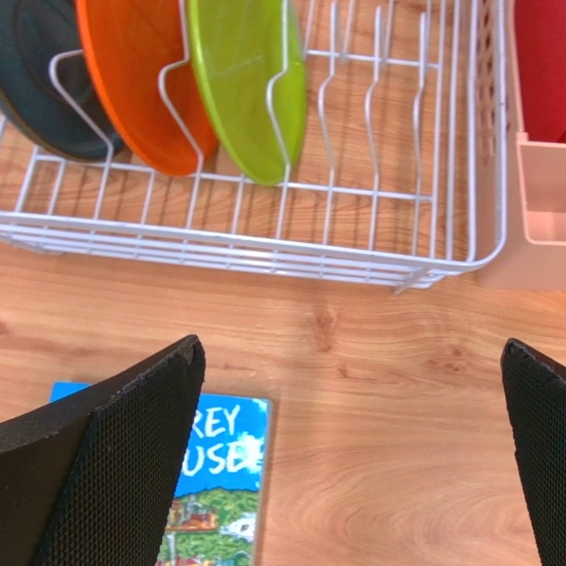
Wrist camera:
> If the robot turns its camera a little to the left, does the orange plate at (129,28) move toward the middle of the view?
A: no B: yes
B: yes
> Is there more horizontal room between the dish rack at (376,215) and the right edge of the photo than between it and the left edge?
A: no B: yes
A: no
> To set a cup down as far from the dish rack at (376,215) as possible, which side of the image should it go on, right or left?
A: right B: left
B: left
